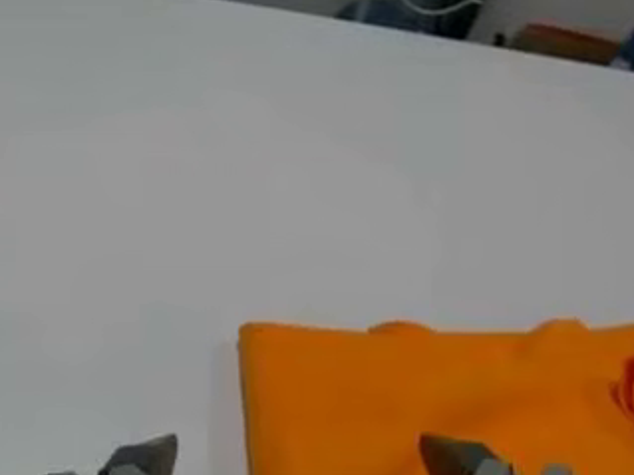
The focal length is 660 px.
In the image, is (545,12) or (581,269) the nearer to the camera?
(581,269)

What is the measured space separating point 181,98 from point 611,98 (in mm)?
445

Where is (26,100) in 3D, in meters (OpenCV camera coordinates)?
(-0.171, -0.080, 0.381)

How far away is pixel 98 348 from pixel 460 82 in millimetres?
421

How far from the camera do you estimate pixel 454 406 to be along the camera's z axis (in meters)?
0.293

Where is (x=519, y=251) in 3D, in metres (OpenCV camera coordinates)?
(0.127, 0.010, 0.419)

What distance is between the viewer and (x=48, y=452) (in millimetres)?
228

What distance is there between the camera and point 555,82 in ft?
2.148

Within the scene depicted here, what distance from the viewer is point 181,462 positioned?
242 mm

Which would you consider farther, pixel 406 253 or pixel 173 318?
pixel 406 253

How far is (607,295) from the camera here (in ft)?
1.354

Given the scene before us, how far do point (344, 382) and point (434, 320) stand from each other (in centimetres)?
8.2

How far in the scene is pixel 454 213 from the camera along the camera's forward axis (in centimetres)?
42.8

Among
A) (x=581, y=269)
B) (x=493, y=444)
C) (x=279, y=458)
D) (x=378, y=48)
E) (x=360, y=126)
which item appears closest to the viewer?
(x=279, y=458)

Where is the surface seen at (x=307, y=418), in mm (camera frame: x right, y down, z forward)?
(-4, 75, 265)

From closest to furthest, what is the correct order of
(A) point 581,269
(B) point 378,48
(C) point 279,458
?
(C) point 279,458, (A) point 581,269, (B) point 378,48

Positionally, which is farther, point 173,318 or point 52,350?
point 173,318

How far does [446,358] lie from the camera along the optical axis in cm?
31.3

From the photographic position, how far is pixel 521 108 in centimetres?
58.3

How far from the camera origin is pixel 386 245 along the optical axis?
1.256 feet

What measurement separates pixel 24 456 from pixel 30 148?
0.186 metres

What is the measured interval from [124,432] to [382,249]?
0.615ft

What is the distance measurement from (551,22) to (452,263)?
2147 millimetres
